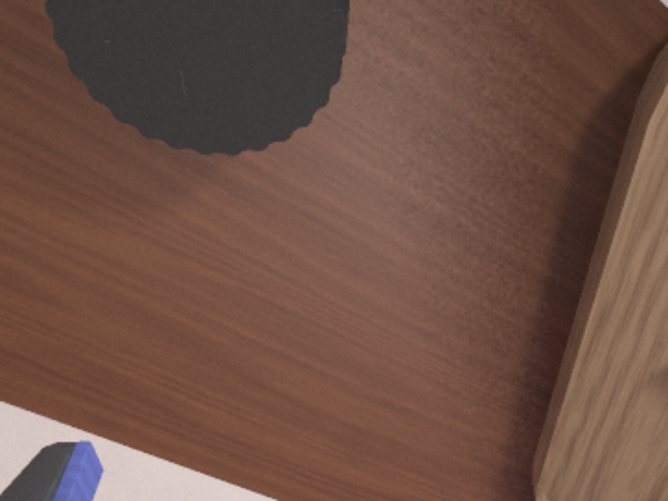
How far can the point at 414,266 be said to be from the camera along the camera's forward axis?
0.735 feet

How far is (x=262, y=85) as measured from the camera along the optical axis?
16.5 centimetres

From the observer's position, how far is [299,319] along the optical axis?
0.788ft

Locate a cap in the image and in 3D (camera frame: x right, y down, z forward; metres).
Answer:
(201, 6), at (-0.025, -0.046, 0.155)

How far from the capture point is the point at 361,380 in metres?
0.257

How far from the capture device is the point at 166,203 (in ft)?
0.704

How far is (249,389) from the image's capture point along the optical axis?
10.34 inches
